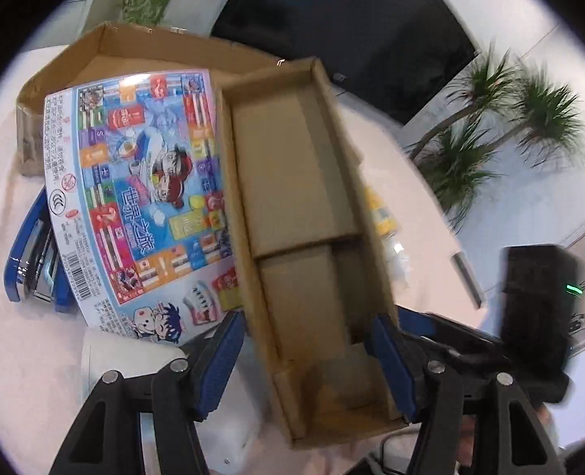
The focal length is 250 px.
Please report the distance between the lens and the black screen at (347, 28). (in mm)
~681 mm

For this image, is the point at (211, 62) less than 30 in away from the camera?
yes

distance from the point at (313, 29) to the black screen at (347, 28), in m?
~0.131 m

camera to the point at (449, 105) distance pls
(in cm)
~108.8 cm

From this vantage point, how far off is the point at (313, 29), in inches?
~26.8 in

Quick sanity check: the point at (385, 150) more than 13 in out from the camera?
yes

